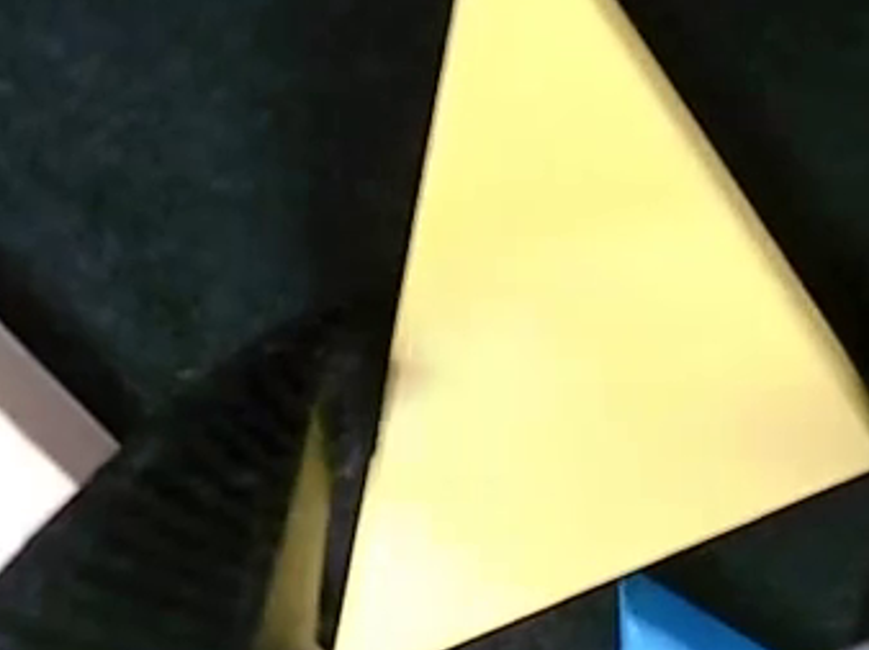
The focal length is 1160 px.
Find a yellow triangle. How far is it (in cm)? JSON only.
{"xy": [620, 378], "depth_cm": 11.9}
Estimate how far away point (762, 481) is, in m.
0.12
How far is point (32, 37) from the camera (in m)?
0.11
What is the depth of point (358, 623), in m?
0.14
